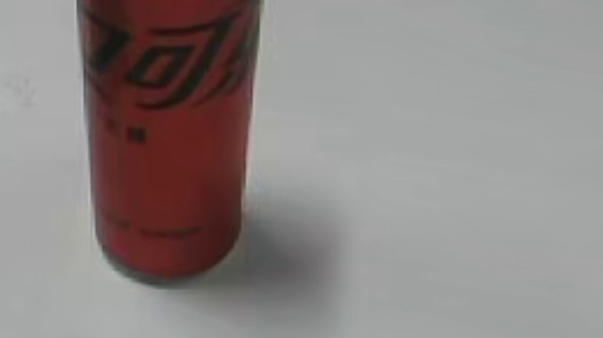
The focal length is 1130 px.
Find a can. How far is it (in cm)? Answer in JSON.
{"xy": [168, 61], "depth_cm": 32.6}
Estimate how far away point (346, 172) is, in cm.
44.8
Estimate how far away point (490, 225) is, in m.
0.43
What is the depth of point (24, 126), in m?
0.45
